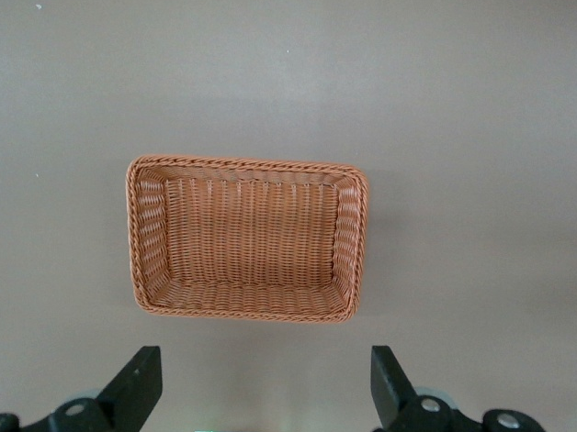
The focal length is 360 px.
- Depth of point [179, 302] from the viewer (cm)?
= 55.8
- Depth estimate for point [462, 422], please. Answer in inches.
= 4.0
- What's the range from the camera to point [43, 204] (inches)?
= 22.5
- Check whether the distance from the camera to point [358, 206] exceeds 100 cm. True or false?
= false
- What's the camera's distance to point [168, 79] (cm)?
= 53.0
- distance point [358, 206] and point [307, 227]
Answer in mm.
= 99
